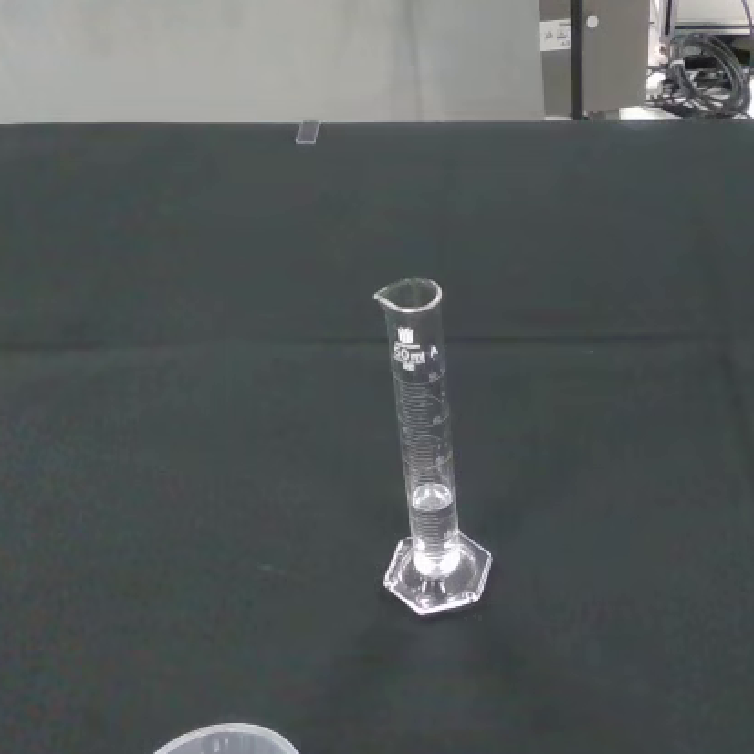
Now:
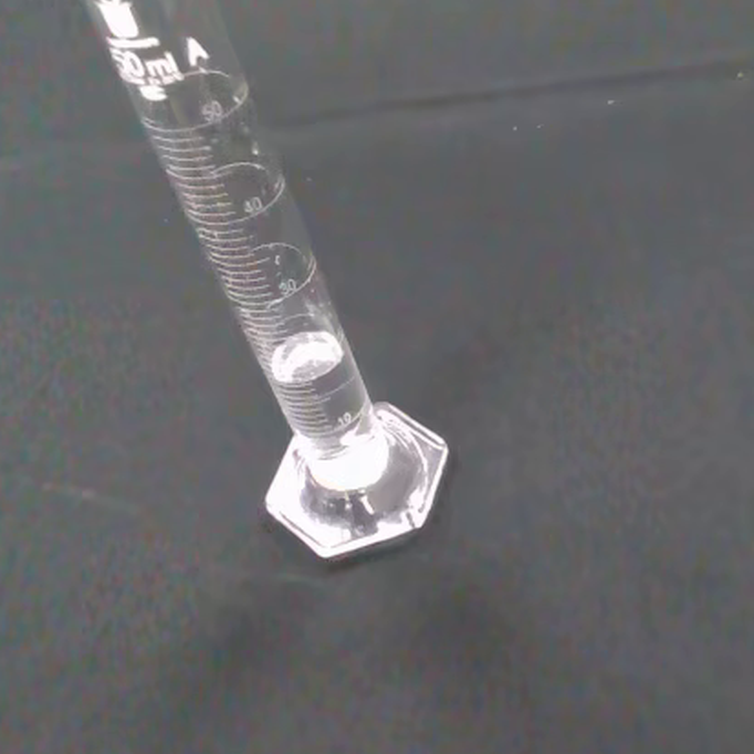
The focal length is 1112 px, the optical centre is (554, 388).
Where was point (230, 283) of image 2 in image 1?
[413, 456]
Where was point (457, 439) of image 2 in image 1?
[497, 552]
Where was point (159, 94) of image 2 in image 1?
[412, 367]
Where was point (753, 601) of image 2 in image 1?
[663, 656]
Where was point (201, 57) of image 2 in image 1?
[435, 353]
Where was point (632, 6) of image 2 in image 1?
[608, 286]
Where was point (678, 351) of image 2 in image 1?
[628, 513]
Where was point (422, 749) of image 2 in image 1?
[479, 719]
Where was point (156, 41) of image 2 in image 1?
[419, 346]
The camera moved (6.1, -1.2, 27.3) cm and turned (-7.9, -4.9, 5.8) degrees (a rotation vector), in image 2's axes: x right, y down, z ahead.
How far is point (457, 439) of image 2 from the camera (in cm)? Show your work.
Match in image 1: (497, 552)
Lens distortion: small
Corrected for the turn = (497, 552) rotated by (7.9, 4.9, -5.8) degrees = (601, 398)
Disparity in x = 601 - 457 = 144 px
Pixels from centre = 601 - 554 = 47 px
Depth = (focal length × move right - pixels from centre × move ahead) / disparity = (1112 × 6.1 - 47 × 27.3) / 144 = (6783.2 - 1283.1) / 144 = 5500.1 / 144 = 38.2 cm
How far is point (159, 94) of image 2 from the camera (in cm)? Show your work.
Match in image 1: (412, 367)
Lens distortion: small
Corrected for the turn = (412, 367) rotated by (7.9, 4.9, -5.8) degrees = (498, 223)
Disparity in x = 498 - 159 = 339 px
Pixels from centre = 498 - 554 = -56 px
Depth = (focal length × move right - pixels from centre × move ahead) / disparity = (1112 × 6.1 - (-56) × 27.3) / 339 = (6783.2 - (-1528.8)) / 339 = 8312 / 339 = 24.5 cm
